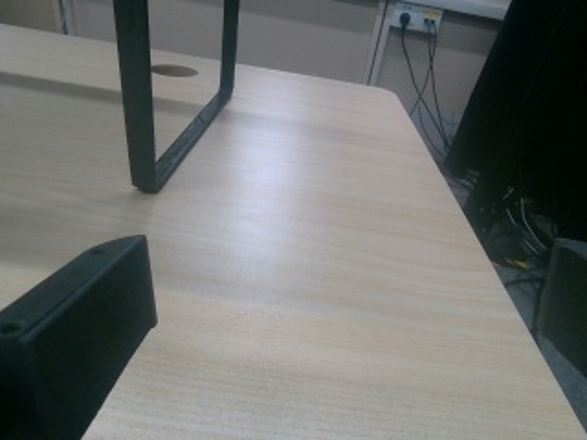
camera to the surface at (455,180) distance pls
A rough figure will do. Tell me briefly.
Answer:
Approximately 1.35 metres.
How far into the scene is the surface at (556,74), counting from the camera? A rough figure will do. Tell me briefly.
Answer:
Estimated at 1.05 metres.
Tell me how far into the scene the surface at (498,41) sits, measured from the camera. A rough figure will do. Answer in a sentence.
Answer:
I'd say 1.15 metres.
